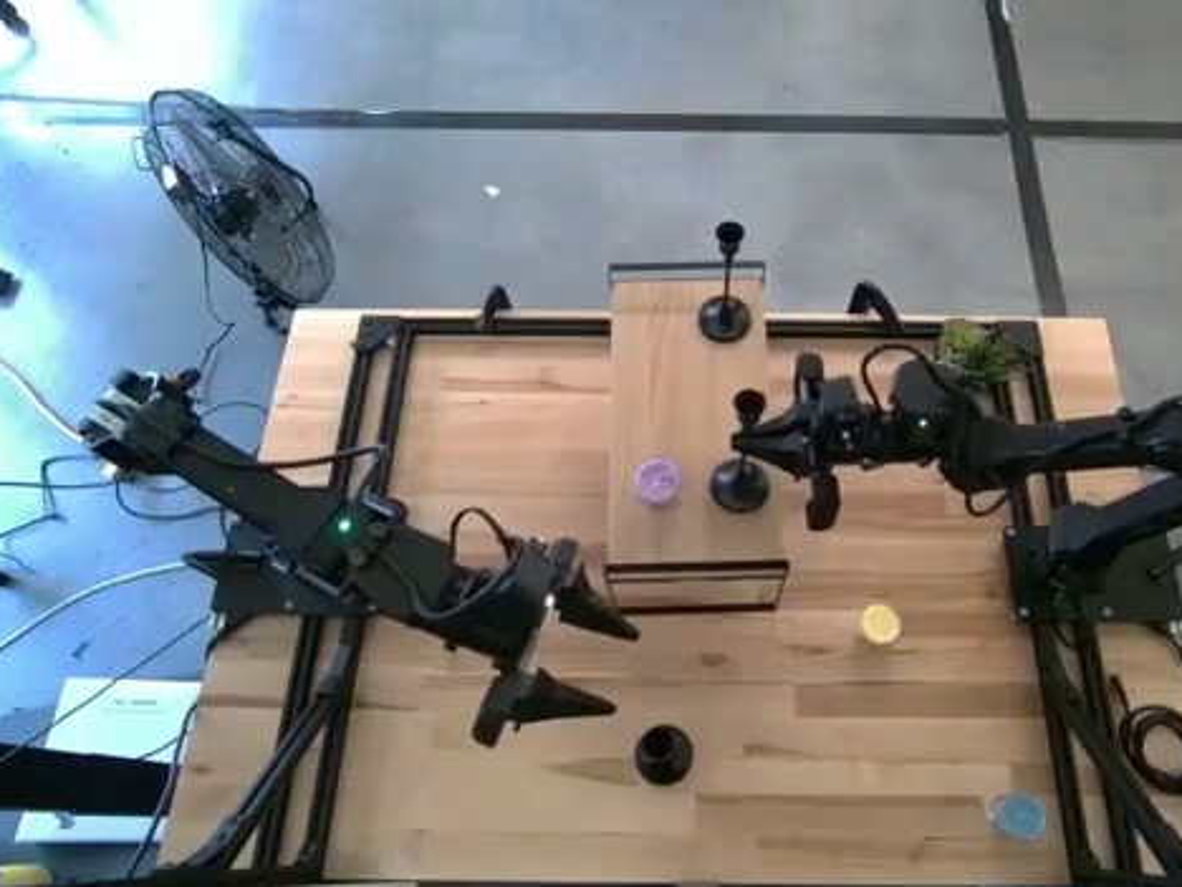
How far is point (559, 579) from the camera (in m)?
0.697
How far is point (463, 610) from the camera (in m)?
0.619
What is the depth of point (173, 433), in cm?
64.6
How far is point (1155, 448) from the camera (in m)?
0.691
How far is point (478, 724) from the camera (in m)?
0.576
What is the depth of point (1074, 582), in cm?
92.2
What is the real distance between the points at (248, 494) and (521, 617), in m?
0.245
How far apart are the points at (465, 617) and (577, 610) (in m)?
0.105
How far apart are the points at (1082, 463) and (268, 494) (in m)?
0.712
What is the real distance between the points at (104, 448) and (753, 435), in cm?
58.2
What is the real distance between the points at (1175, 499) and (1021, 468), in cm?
14.3
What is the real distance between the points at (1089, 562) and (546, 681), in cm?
62.8
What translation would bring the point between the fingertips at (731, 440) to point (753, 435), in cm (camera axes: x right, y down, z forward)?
2.4, -0.5, -0.4
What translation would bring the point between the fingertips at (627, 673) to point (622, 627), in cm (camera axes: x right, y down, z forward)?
-0.6, -3.3, 2.1
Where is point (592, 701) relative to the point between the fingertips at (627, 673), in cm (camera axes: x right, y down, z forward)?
-2.5, 1.2, -3.6
